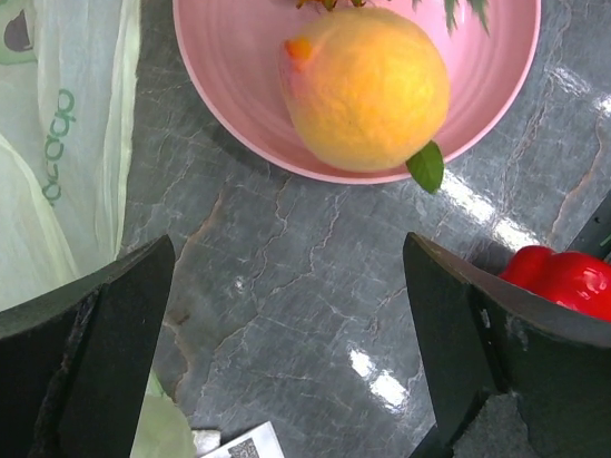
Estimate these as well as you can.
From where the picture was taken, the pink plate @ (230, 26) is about 10.1 inches away.
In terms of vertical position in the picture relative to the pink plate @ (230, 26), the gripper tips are further down.
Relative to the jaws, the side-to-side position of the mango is 1.2 inches to the right.
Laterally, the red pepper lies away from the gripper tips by 5.2 inches to the right.
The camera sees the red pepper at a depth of 7.8 inches.
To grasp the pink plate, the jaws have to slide left.
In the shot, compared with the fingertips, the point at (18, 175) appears higher.
